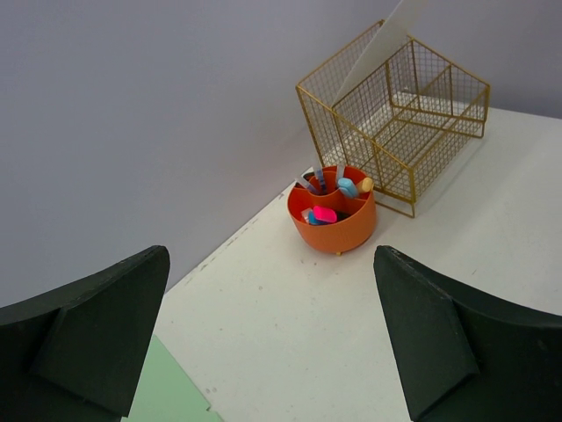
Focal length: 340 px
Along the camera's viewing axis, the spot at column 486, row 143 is 680 millimeters out.
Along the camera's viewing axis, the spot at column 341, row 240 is 570 millimeters out.
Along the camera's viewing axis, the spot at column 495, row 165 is 635 millimeters out.
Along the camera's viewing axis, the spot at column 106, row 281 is 100 millimeters out.
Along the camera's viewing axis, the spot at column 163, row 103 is 549 millimeters out.
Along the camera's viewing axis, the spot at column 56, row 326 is 77 millimeters out.
